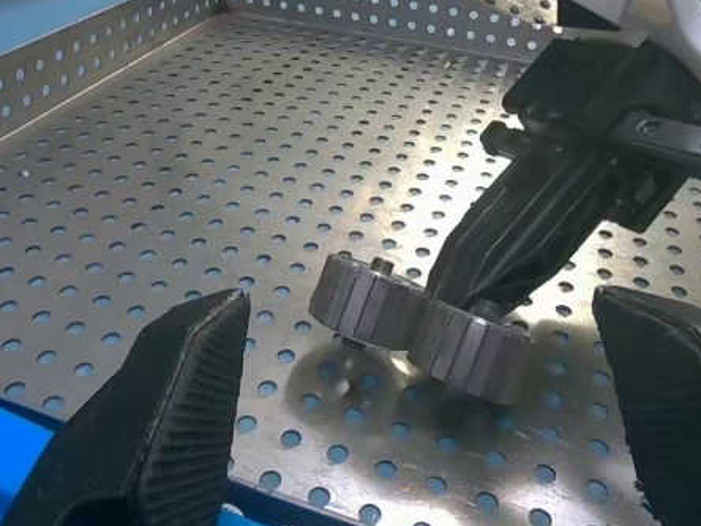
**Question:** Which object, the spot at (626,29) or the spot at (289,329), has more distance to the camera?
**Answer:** the spot at (289,329)

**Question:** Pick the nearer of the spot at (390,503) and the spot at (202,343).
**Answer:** the spot at (202,343)

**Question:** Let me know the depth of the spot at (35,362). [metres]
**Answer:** 0.21 meters

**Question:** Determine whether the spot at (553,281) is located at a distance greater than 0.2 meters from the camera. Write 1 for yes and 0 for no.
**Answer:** 1

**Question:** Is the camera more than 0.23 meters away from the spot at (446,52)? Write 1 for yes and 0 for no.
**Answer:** 1

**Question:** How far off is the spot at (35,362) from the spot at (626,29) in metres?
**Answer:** 0.22 meters

